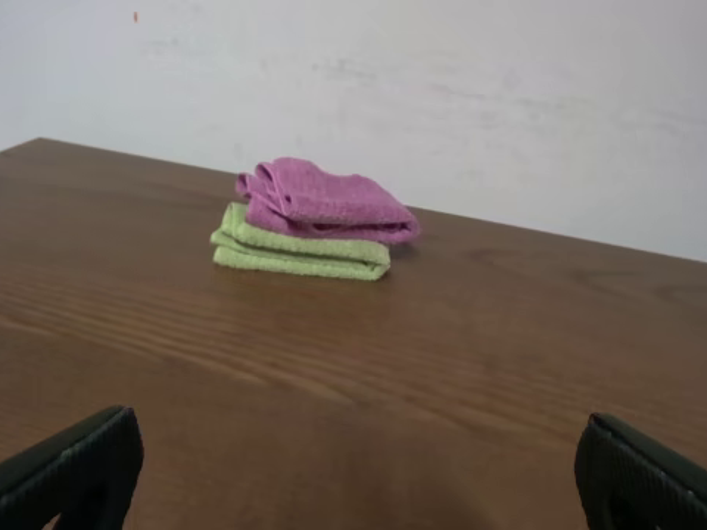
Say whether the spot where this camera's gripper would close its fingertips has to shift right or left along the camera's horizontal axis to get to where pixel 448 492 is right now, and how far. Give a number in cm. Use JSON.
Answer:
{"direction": "right", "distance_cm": 5.5}

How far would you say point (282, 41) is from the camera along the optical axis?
0.603m

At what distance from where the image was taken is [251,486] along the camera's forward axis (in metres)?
0.264

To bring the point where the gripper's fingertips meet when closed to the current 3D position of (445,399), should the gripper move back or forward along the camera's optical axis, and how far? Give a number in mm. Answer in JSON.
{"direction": "forward", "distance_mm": 241}

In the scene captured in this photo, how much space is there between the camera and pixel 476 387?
35.0 cm

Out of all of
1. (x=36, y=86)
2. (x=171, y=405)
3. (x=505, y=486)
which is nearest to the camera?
(x=505, y=486)

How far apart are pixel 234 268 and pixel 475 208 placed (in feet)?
1.155

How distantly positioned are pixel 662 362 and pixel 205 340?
0.375 meters

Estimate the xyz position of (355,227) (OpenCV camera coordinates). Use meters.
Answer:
(0.002, -0.035, 0.454)

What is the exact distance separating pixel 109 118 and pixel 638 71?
2.288ft

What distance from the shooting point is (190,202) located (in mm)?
560

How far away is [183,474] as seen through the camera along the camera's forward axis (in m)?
0.264

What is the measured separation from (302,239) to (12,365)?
0.238m

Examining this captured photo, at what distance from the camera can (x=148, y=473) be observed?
0.263 m

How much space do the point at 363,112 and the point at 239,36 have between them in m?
0.185

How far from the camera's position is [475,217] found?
65.7 cm

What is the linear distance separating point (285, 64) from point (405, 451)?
1.659 feet

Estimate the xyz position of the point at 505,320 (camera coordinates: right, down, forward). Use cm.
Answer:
(13.7, 5.0, 42.9)

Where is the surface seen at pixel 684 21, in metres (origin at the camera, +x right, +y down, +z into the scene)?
(0.363, -0.267, 0.518)

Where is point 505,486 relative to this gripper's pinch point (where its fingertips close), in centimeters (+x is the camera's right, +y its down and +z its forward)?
(9.1, 9.8, 18.6)

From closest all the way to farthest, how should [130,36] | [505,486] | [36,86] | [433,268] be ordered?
[505,486] → [433,268] → [130,36] → [36,86]

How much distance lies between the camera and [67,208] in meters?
0.510

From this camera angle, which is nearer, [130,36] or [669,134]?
[669,134]

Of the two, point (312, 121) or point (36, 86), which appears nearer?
point (312, 121)

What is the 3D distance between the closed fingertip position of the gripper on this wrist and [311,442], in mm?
213

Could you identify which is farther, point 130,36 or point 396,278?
point 130,36

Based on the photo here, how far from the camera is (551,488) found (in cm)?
28.4
